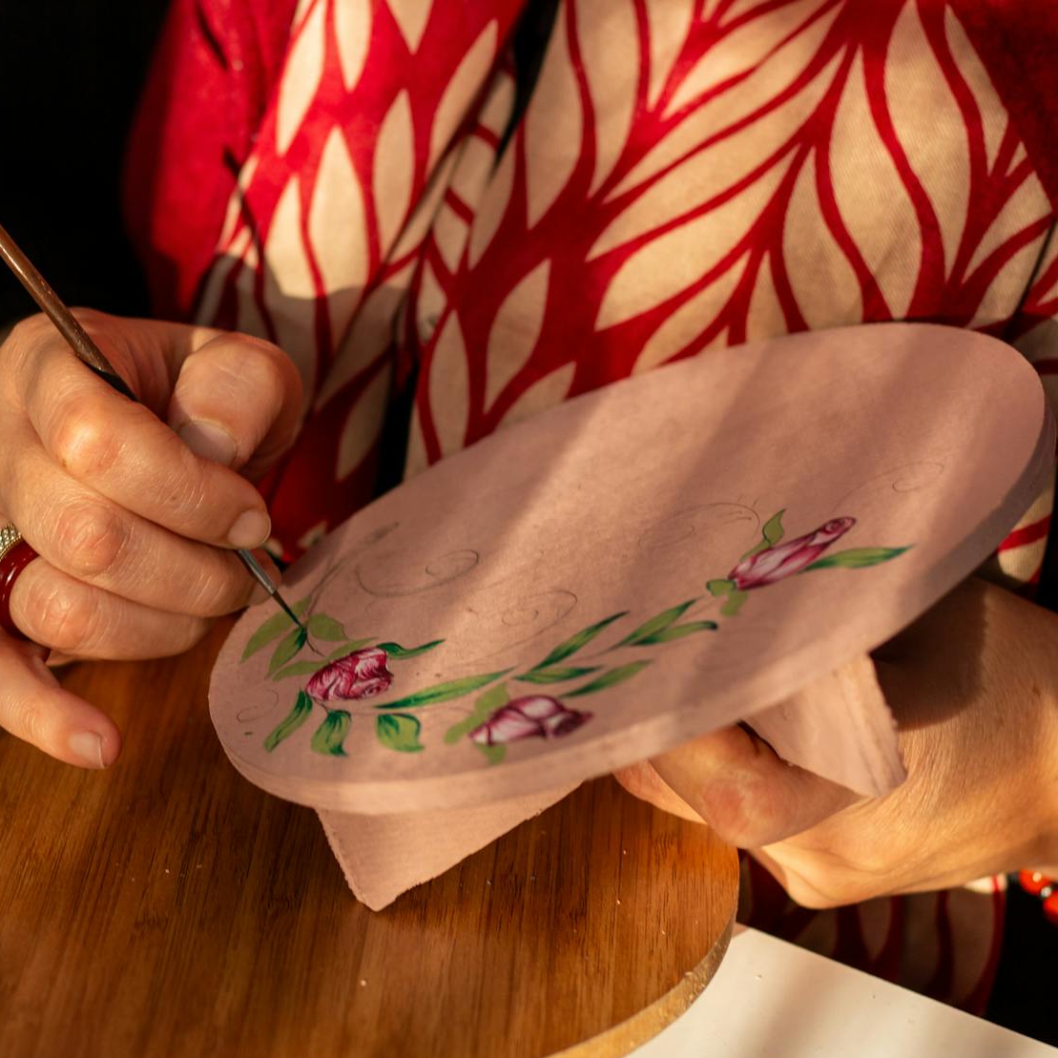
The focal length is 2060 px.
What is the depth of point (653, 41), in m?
0.506
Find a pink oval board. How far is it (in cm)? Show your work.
Position in the image: (634, 566)
Edge pixels: (224, 742), (1038, 398)
Size in the image = sqrt((1038 - 224)^2 + (742 - 398)^2) = 884 px
Real size ≈ 17.9 cm
Distance from the camera = focal length * real size / size in the image = 2060 * 17.9 / 884 = 41.7 cm
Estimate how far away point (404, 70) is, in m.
0.524
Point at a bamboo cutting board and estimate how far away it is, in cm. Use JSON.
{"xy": [96, 914], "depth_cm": 43.0}
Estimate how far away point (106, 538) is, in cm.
44.8
